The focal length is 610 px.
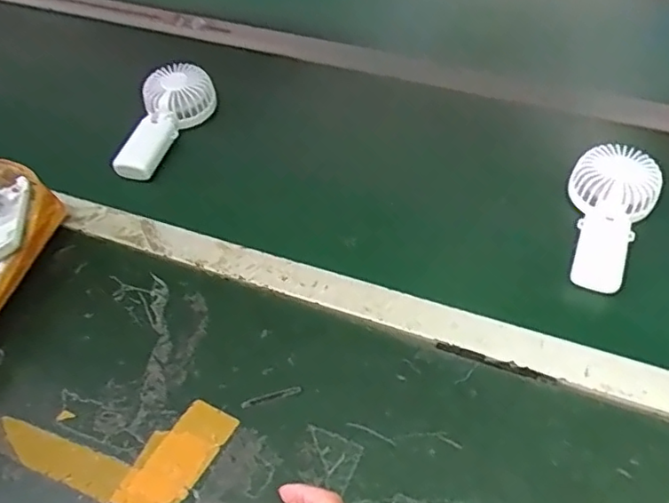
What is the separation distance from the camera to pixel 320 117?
913mm

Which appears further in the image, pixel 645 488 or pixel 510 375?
pixel 510 375

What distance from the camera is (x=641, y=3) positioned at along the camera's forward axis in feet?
3.469

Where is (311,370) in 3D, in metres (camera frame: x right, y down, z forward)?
(-0.020, 0.105, 0.543)

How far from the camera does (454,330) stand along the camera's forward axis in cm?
56.5

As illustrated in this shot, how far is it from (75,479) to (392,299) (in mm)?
308

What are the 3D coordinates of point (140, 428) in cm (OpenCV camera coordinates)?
(-15.9, 14.5, 50.4)

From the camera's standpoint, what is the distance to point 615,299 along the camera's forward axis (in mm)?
592

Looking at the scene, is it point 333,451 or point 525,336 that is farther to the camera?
point 525,336

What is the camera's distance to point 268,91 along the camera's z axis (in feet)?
2.797

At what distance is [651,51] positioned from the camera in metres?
1.137

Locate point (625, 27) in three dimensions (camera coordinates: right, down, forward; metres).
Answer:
(0.522, -0.403, 1.101)

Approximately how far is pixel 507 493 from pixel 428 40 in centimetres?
102.0

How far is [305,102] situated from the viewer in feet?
2.945

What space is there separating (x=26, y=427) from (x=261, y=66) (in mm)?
653

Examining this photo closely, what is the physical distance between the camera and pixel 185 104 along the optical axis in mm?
757

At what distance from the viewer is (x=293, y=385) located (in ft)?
1.737

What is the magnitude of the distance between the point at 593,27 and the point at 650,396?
2.704ft

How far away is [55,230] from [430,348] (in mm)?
400

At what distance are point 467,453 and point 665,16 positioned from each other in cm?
94.5

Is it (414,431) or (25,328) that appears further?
(25,328)
